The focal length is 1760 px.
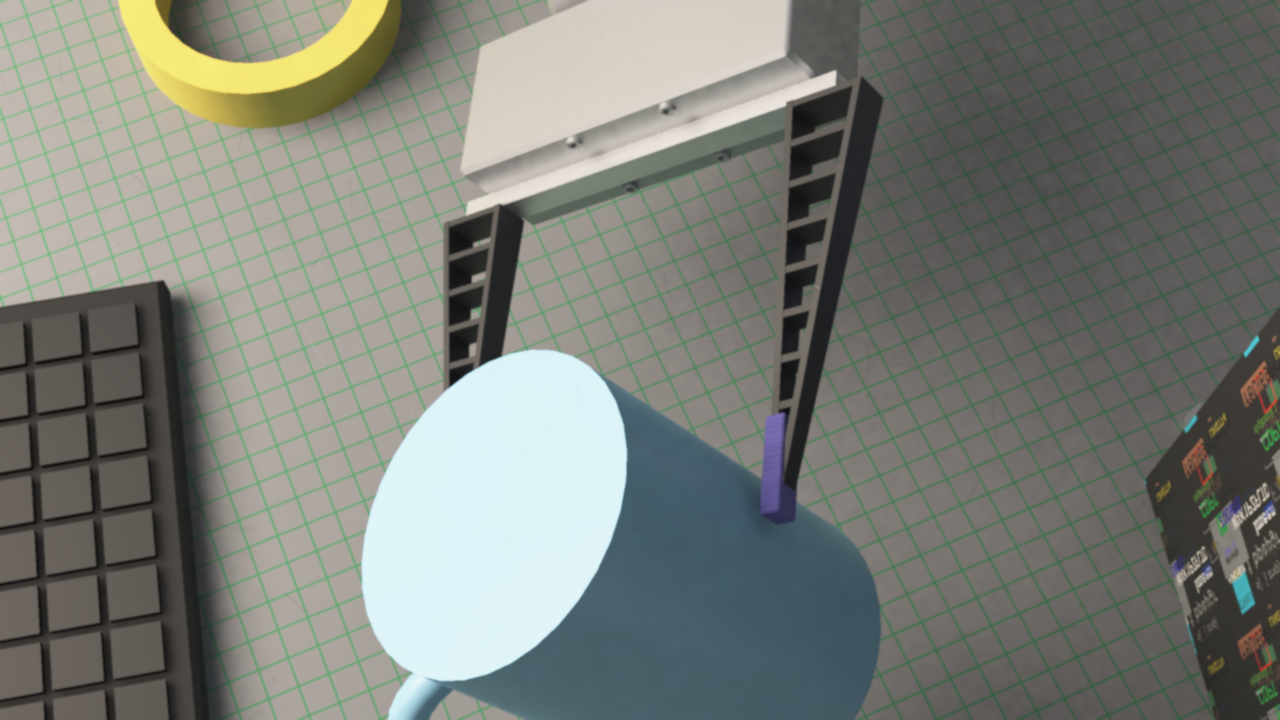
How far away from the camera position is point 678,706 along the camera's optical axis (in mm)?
417

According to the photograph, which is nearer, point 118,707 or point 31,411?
point 118,707

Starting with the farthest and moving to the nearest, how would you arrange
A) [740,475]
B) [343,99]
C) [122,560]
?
1. [343,99]
2. [122,560]
3. [740,475]

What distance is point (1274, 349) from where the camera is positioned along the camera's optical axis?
18.81 inches

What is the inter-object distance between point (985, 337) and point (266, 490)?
25.4cm

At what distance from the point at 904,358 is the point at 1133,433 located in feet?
0.27

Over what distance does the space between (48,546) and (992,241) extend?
0.34 m

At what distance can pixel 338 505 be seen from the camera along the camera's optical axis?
594 millimetres

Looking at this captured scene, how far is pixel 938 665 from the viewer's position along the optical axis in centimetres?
57.2

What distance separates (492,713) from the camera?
1.856ft

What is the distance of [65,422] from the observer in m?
0.59

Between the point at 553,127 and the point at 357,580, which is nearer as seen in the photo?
the point at 553,127

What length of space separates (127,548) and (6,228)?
14.1 centimetres

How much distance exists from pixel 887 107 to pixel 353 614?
0.27 metres

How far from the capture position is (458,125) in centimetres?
65.3

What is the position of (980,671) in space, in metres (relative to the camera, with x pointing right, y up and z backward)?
(0.110, -0.101, -0.571)

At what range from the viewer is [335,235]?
24.99 inches

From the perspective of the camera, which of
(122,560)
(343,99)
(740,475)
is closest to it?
(740,475)

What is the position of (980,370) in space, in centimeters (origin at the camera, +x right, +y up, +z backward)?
(11.9, -0.4, -61.4)

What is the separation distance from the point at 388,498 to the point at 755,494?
0.297ft

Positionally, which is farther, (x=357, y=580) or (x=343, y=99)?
(x=343, y=99)

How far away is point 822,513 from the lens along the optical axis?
1.945 ft

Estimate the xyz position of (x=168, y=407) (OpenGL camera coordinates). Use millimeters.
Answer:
(-159, -16, -593)
